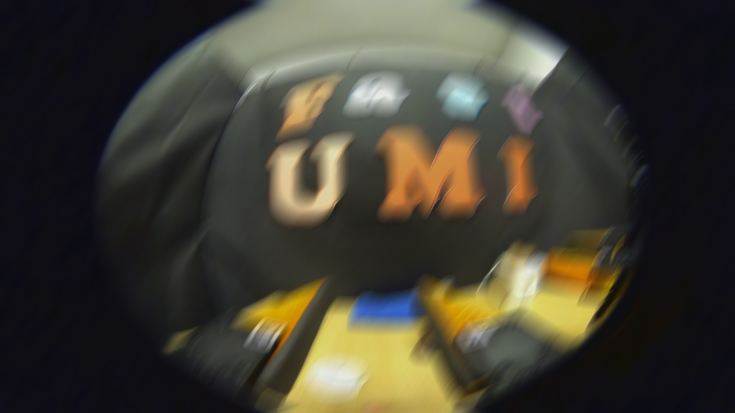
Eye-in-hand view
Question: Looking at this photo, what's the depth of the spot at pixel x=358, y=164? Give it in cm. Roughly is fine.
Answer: 63

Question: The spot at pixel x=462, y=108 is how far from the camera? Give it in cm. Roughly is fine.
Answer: 61

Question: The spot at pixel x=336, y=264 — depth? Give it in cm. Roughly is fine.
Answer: 62

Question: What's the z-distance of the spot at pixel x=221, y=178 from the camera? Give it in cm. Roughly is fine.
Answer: 60

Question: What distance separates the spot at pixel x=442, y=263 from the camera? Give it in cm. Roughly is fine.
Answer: 60

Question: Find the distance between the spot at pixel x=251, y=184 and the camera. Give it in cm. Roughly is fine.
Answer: 64

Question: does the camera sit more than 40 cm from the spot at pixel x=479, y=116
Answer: Yes

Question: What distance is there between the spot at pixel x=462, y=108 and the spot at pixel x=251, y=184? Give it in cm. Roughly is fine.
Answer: 97

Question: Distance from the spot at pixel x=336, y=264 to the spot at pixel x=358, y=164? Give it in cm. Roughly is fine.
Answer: 41

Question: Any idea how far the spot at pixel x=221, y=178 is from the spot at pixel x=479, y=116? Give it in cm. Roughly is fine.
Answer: 116

